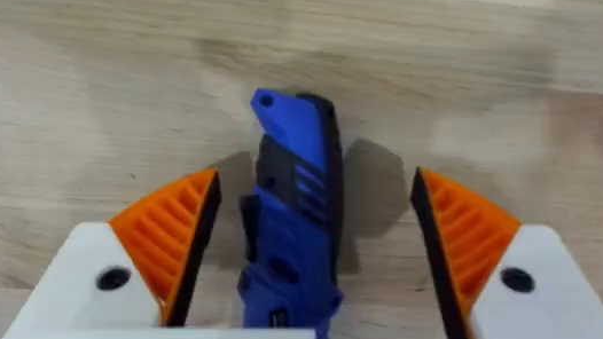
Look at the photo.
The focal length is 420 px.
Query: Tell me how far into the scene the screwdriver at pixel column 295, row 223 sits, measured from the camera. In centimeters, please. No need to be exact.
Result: Around 21 centimeters
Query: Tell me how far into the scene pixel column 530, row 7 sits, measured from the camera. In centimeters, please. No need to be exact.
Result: Around 25 centimeters
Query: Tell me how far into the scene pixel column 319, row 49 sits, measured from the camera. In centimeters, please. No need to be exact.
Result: Around 25 centimeters
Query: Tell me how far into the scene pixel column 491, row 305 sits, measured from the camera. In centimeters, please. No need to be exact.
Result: Around 11 centimeters
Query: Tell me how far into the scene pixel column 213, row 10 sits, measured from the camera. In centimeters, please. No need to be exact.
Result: Around 24 centimeters
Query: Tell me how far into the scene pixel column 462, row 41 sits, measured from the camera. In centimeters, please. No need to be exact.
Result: Around 25 centimeters
